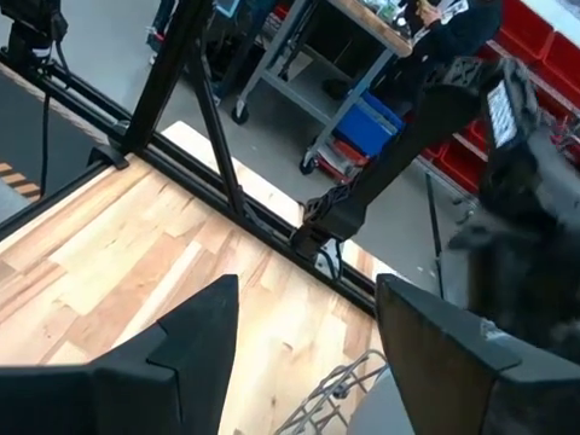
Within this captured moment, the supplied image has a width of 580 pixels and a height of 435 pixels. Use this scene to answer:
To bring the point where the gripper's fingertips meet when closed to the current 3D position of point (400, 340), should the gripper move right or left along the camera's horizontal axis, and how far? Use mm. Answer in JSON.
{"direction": "right", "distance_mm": 20}

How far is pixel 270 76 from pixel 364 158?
2.676 ft

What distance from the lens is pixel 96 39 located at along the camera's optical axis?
230.9cm

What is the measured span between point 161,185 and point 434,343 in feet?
2.170

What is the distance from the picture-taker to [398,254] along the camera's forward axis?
2613 mm

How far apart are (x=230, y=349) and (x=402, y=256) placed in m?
2.645

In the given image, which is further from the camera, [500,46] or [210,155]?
[500,46]

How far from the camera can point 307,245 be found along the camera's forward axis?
71.9 cm

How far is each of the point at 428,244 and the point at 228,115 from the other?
171.0 cm

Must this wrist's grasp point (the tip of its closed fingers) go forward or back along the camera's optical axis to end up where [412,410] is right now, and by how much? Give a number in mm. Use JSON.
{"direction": "back", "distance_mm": 25}

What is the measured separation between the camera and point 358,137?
8.451 ft

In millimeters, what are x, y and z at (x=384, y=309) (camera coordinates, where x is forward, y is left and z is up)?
(100, -24, -23)

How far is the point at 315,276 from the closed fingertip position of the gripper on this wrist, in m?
0.639

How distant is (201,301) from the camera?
0.276 ft

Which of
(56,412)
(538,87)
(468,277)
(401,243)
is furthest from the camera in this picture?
(538,87)

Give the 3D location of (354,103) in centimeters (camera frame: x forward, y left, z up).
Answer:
(249.2, -40.4, 72.0)

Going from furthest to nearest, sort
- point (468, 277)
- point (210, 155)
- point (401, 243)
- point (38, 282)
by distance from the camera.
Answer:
point (401, 243), point (210, 155), point (38, 282), point (468, 277)

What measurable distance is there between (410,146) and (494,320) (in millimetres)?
315

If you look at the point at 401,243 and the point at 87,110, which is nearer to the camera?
the point at 87,110

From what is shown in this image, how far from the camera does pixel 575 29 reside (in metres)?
3.114

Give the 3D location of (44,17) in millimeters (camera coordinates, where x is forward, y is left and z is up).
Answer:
(615, 403, 328)

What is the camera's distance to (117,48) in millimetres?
2371

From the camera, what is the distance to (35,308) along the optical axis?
42.8 centimetres

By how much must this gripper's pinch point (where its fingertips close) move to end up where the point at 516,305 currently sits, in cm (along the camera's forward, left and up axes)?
(17.2, -15.4, -4.2)

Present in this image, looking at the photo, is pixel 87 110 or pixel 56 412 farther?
pixel 87 110

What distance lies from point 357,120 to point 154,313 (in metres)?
2.238

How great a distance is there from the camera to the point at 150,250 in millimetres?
573
